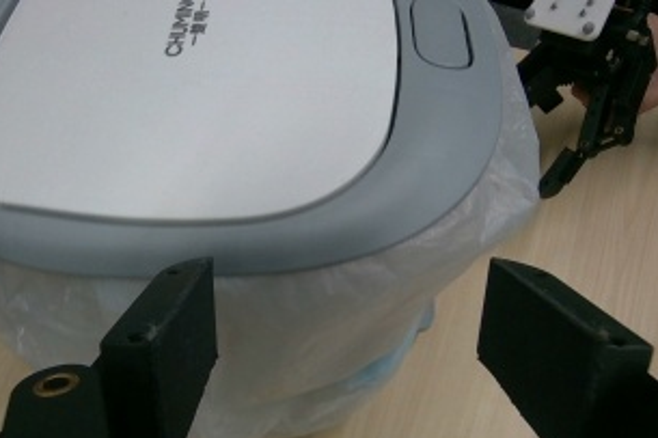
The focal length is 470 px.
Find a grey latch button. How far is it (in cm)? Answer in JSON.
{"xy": [439, 35], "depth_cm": 16.6}
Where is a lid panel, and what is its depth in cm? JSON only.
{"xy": [184, 26], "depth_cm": 17.2}
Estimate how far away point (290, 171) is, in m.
0.140
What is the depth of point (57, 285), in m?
0.151
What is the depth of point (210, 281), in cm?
10.2
